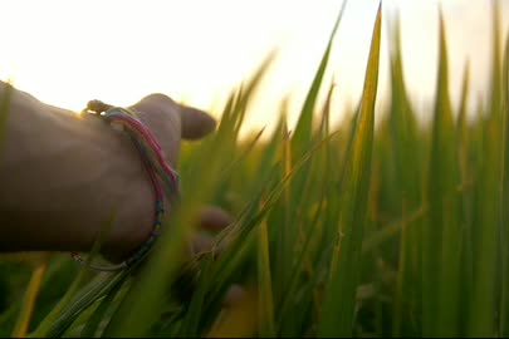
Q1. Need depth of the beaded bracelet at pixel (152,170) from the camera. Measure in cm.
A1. 42.2 centimetres.

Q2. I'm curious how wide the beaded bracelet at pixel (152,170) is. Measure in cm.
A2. 6.3 centimetres.

